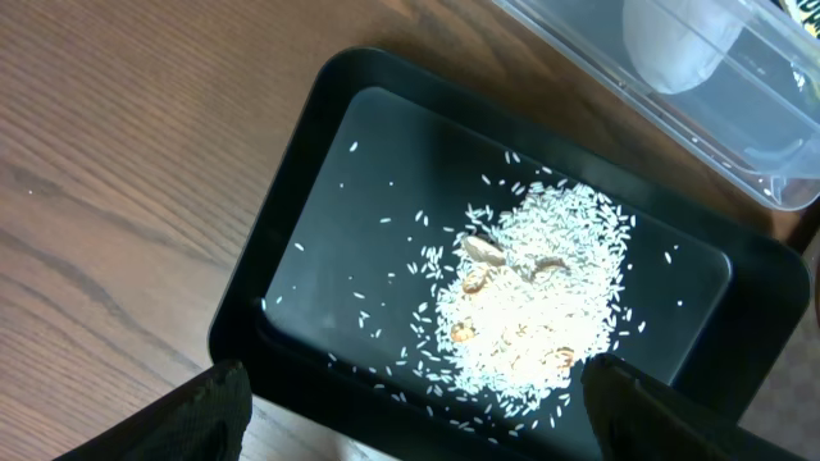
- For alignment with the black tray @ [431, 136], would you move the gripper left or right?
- Right.
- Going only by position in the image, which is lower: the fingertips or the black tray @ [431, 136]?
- The fingertips are lower in the image.
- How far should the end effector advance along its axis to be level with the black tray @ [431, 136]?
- 169 millimeters more.
